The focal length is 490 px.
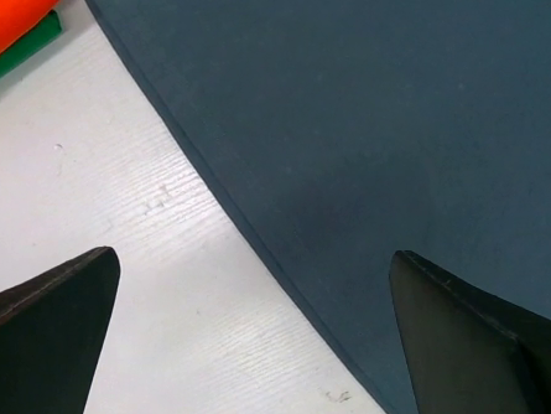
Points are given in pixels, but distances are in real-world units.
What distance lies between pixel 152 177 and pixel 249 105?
8.4 cm

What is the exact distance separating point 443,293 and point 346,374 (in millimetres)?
257

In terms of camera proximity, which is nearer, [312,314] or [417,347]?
[417,347]

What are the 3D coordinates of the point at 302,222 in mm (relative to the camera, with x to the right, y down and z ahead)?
(19, 11, 336)

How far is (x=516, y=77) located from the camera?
12.79 inches

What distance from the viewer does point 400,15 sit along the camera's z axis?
32.5 cm

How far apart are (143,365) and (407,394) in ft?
0.623

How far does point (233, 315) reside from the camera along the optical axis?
34.2 centimetres

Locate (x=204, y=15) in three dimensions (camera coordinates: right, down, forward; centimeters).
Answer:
(-4.8, -13.1, 32.9)

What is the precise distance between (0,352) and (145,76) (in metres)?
0.276

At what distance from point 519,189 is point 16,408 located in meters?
0.324

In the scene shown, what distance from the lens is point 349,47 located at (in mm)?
328

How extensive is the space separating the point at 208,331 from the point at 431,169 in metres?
0.192

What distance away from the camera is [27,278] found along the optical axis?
347 millimetres

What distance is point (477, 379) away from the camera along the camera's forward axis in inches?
3.54

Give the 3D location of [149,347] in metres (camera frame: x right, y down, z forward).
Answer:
(-0.091, 0.101, 0.346)

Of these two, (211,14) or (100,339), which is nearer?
(100,339)

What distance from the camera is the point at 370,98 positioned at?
1.080 ft

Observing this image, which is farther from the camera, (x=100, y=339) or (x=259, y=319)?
(x=259, y=319)

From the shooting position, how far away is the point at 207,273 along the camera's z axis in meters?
0.341

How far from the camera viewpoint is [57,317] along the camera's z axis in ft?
0.359
